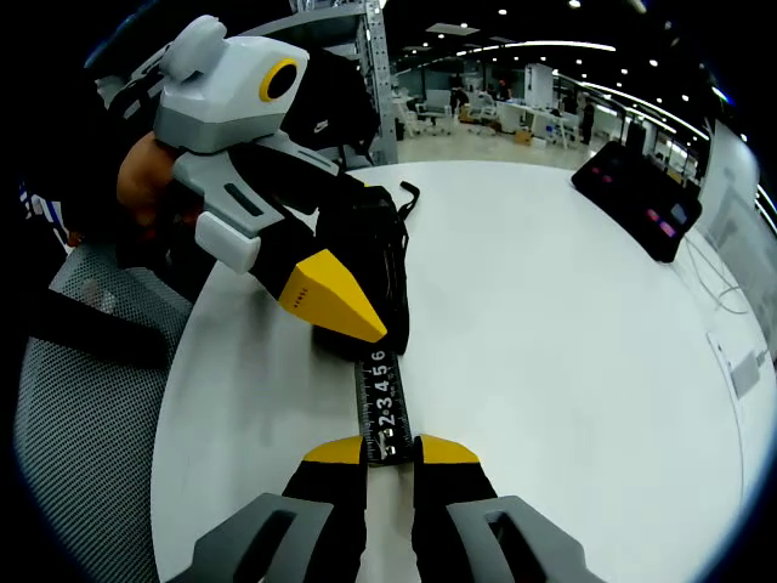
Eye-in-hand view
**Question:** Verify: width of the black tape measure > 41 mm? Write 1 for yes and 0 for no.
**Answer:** 0

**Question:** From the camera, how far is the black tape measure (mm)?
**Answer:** 113

